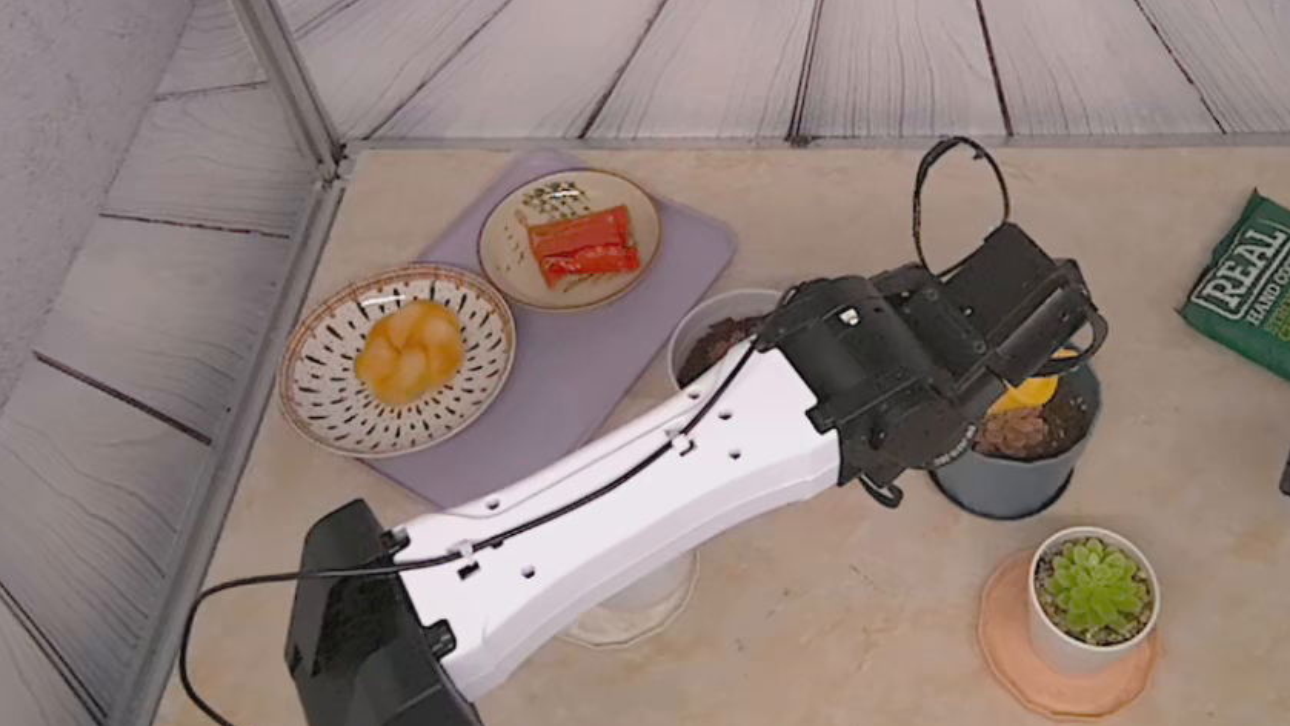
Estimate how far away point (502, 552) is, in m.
0.451
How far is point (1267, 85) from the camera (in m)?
1.218
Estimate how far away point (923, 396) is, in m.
0.507
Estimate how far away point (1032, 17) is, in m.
1.150
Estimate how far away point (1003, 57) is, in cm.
118.7
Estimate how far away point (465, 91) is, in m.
1.218
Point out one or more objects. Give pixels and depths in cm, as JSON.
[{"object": "yellow dumplings", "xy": [408, 351], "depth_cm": 102.1}, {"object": "beige plate with leaf pattern", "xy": [514, 271], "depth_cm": 111.7}, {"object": "left frame post", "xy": [288, 65], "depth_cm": 116.4}, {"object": "small white pot green succulent", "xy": [1093, 589], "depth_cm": 79.9}, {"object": "white black striped plate", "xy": [328, 399], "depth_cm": 102.0}]
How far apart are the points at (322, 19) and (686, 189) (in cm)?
39.6
